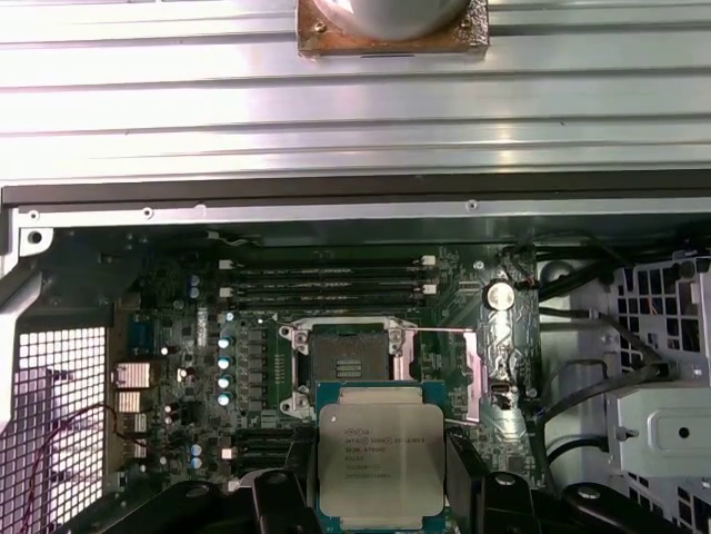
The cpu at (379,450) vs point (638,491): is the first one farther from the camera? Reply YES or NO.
NO.
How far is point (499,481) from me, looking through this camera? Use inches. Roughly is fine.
4 inches.
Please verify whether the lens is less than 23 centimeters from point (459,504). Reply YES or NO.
YES.
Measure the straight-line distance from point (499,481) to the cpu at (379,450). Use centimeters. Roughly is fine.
5 centimeters.
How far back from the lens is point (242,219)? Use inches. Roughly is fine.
7 inches.
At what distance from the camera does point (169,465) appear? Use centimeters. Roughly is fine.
32 centimeters.
